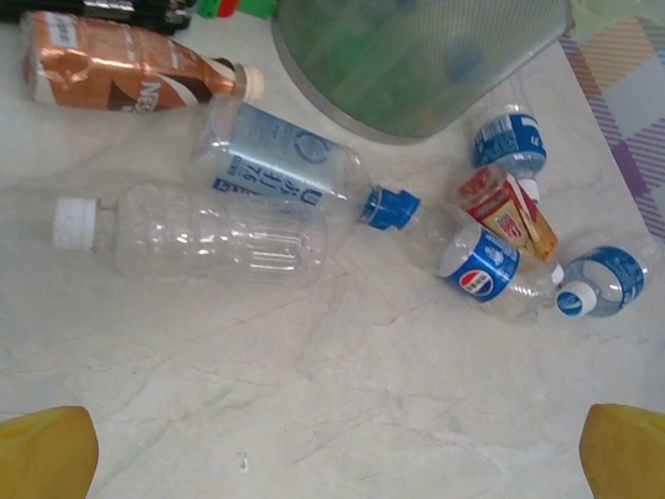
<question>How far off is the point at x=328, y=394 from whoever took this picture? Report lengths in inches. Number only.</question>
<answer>13.6</answer>
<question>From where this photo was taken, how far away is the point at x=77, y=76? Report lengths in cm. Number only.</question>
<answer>29.4</answer>
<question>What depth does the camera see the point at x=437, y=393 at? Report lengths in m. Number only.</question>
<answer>0.387</answer>
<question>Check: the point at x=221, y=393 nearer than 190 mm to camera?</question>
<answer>no</answer>
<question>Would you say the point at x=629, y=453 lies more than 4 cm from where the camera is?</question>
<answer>yes</answer>
